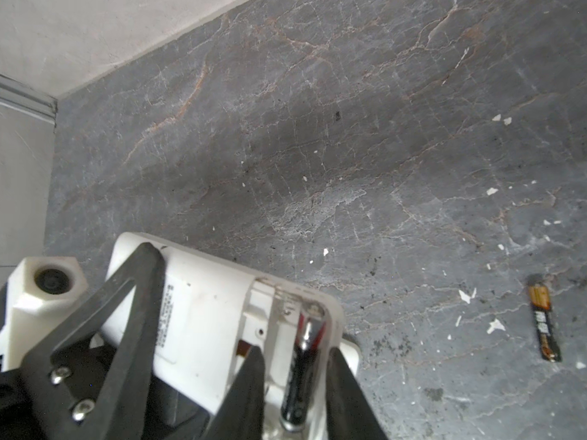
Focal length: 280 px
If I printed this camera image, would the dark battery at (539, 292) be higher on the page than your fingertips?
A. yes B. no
A.
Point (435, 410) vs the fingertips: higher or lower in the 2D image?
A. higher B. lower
B.
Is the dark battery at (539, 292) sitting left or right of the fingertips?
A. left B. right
B.
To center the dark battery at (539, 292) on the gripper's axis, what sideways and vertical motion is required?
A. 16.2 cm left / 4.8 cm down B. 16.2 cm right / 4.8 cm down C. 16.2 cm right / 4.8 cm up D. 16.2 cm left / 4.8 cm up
B.
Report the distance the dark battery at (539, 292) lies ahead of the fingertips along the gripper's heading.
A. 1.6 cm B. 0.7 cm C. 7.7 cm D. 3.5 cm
C.
